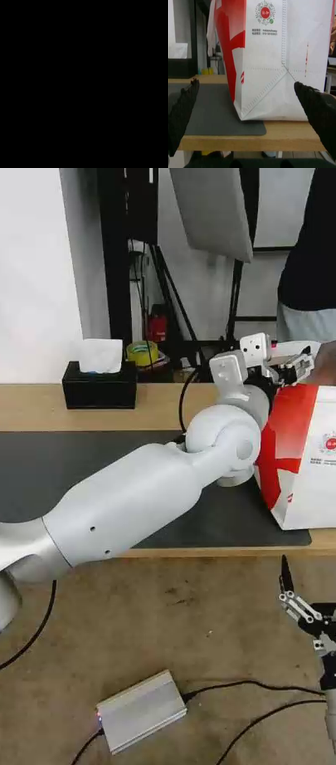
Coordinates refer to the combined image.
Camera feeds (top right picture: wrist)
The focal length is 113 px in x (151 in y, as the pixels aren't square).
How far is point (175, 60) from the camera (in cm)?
70.1
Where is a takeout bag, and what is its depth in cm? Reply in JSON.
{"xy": [276, 58], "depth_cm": 25.8}
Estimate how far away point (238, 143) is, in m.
0.246
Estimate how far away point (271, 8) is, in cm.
24.9
